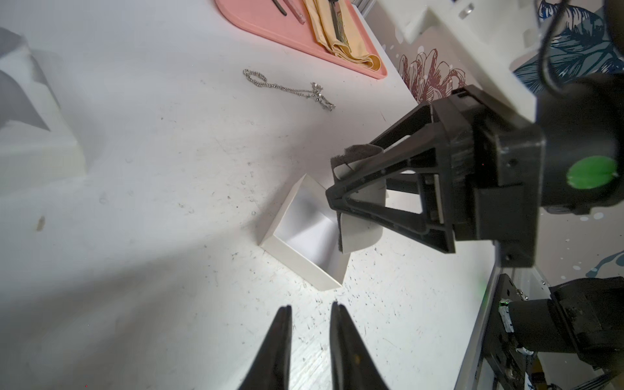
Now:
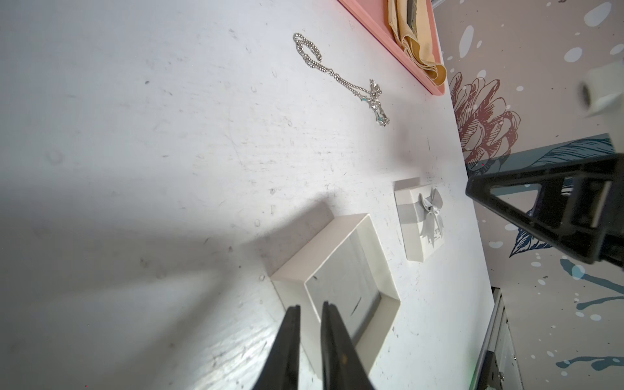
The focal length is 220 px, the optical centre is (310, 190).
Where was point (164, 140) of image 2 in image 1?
[178, 144]
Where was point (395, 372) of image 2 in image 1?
[385, 280]
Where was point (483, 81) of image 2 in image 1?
[423, 54]
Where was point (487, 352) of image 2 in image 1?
[501, 275]
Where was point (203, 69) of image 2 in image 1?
[190, 105]
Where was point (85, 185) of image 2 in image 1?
[145, 170]
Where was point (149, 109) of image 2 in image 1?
[166, 131]
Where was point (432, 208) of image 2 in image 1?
hidden
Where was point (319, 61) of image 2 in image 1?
[265, 82]
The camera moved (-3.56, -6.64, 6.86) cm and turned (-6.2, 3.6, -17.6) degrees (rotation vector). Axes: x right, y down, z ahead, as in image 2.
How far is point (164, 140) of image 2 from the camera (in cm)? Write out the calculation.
Same point in image 1: (178, 144)
Lens distortion: small
Corrected for the turn = (178, 144) rotated by (6.2, -3.6, 17.6) degrees = (179, 73)
Shift in y = 73 − 140 = -67 px
Pixels from centre = 73 − 190 = -117 px
Depth = (focal length × move down − pixels from centre × move ahead) ÷ shift = (220 × (-6.64) − (-117) × 6.86) ÷ (-67) = (-1460.8 − (-802.62)) ÷ (-67) = -658.18 ÷ (-67) = 9.8 cm
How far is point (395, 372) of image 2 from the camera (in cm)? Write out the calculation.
Same point in image 1: (385, 280)
Lens distortion: small, but non-square pixels can throw off triangulation
Estimated depth ≈ 19.8 cm
